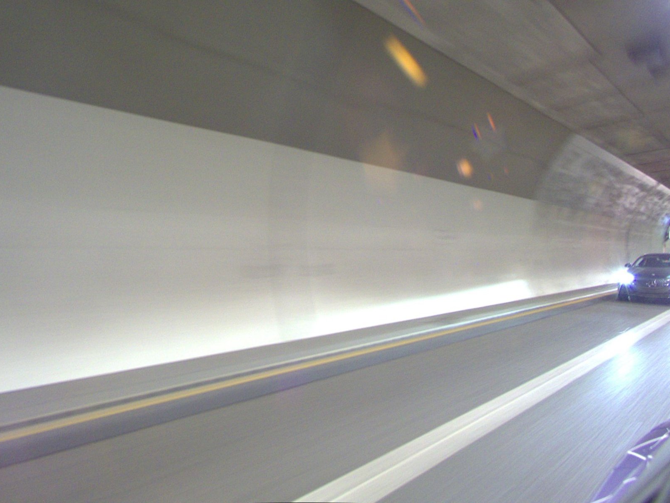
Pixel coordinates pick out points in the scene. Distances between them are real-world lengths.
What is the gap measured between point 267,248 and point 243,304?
95cm

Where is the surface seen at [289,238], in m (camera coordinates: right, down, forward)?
(-0.75, -0.21, 6.79)

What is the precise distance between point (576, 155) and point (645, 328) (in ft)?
23.8

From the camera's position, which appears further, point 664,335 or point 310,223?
point 664,335

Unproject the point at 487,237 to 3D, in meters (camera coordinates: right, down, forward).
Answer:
(4.13, -0.38, 11.64)

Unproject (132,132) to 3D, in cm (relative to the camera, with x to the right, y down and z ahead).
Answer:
(-249, -140, 492)

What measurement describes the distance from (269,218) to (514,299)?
27.1 ft

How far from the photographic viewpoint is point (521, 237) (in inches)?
519

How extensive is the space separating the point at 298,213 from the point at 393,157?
2.55m

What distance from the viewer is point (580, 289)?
1536 centimetres

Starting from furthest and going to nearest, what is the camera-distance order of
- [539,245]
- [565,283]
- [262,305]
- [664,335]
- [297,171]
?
[565,283]
[539,245]
[664,335]
[297,171]
[262,305]

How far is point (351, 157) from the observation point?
753 cm

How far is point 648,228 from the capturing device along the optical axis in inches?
1011

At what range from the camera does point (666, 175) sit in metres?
21.3

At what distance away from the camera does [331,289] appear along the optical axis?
7250 mm

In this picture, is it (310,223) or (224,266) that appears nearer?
(224,266)

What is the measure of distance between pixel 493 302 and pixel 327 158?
255 inches

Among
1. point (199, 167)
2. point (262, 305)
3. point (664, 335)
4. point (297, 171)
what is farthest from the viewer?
point (664, 335)

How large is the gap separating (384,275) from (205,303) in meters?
3.94

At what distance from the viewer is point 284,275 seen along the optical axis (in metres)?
6.59

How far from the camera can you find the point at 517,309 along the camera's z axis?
34.3 feet

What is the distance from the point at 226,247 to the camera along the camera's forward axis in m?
5.93

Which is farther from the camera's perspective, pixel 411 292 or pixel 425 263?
pixel 425 263
